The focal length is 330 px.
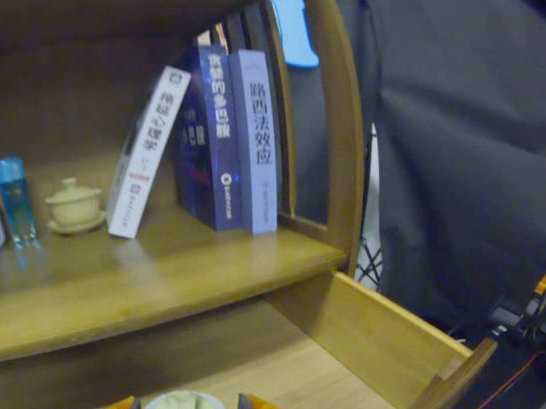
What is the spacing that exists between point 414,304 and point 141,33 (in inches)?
50.22

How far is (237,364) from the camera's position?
28.8 centimetres

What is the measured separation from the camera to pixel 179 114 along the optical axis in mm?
441

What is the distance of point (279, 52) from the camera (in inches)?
14.41

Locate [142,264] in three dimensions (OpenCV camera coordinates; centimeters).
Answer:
(-12.3, 6.4, 29.0)

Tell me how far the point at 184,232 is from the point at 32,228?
219mm

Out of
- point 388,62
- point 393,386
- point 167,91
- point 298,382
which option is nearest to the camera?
point 393,386

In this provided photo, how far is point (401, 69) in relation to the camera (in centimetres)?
99.5

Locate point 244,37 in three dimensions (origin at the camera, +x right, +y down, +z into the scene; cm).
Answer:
(-1.9, -26.9, 40.3)

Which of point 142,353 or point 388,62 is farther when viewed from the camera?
point 388,62

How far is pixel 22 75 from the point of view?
0.380 meters

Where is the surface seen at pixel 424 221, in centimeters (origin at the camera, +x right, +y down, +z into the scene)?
(55.1, 3.7, 110.3)

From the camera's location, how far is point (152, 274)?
26.8cm

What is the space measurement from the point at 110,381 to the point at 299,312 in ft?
0.744

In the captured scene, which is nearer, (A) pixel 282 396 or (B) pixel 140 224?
(A) pixel 282 396

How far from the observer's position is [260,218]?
0.384m

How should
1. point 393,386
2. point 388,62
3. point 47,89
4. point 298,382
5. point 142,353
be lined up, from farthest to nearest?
point 388,62 > point 47,89 > point 142,353 > point 298,382 > point 393,386

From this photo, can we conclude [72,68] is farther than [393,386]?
Yes

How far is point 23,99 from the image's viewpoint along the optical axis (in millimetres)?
389

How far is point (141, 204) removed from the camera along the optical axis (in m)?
0.368

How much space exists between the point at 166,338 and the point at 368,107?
3.204 feet

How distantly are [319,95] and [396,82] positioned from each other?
15.52 inches

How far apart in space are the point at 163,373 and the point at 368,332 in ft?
0.666
